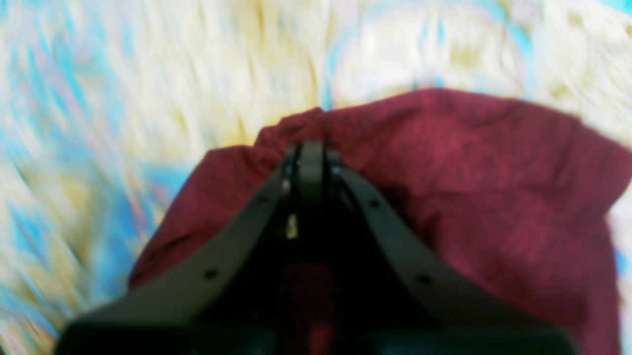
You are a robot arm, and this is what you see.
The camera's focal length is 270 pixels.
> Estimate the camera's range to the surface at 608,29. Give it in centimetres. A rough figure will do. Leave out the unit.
10
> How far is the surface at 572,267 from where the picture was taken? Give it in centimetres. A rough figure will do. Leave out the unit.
9
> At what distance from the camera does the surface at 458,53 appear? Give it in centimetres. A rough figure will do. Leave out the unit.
10
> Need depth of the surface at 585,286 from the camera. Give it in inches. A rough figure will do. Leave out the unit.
4
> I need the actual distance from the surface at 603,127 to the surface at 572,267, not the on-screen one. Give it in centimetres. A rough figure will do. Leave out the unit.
5
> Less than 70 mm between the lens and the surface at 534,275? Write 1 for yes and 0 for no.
0
